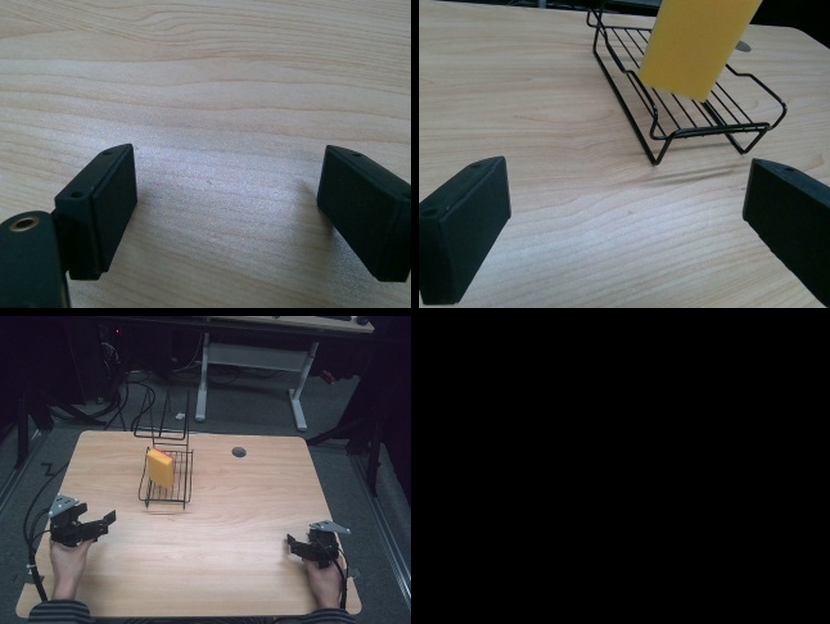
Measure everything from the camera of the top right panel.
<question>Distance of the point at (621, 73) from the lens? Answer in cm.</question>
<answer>34 cm from the camera.</answer>
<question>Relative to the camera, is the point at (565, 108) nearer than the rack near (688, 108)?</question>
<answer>yep</answer>
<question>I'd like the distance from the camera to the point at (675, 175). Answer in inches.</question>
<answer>The camera is 10 in from the point at (675, 175).</answer>
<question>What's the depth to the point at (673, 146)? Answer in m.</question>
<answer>Roughly 0.28 m from the viewpoint.</answer>
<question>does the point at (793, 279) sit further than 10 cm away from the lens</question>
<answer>yep</answer>
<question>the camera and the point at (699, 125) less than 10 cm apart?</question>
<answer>nope</answer>
